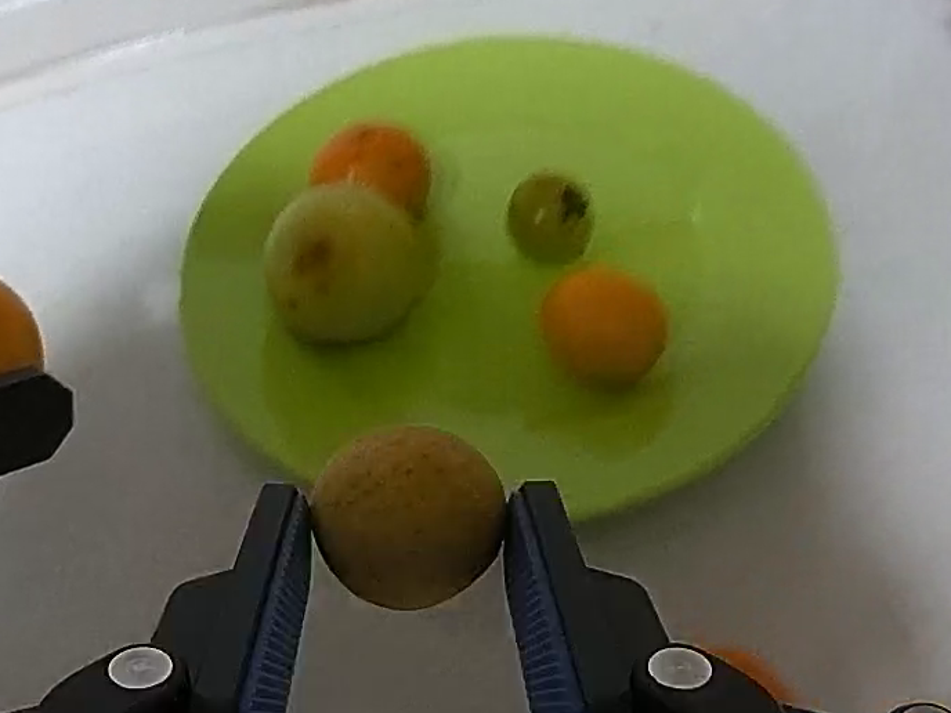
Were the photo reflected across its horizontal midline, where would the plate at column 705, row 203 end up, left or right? right
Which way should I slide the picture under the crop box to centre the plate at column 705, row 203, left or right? left
